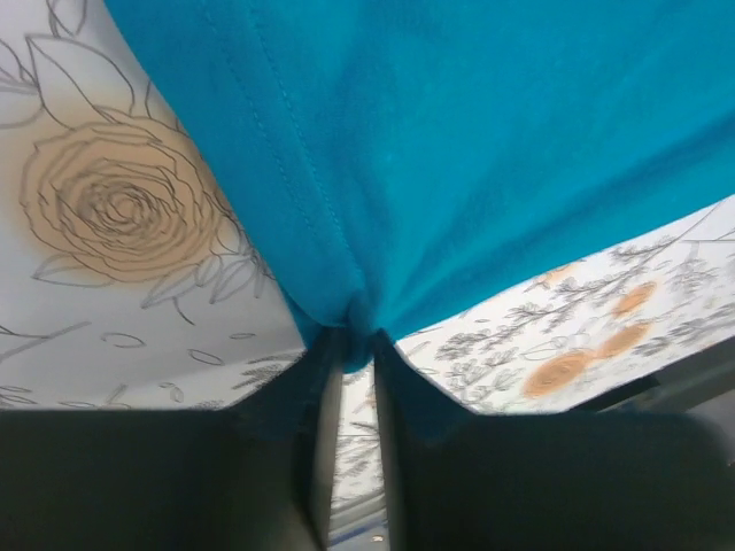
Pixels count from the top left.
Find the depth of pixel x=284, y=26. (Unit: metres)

approximately 0.085 metres

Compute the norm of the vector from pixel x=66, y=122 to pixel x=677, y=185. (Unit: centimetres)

approximately 18.4 centimetres

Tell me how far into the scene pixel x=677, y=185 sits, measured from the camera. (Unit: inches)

approximately 6.2 inches

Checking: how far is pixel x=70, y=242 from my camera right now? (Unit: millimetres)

approximately 99 millimetres

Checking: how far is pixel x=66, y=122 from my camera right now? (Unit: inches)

approximately 3.3 inches

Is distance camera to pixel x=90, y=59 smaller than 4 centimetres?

no

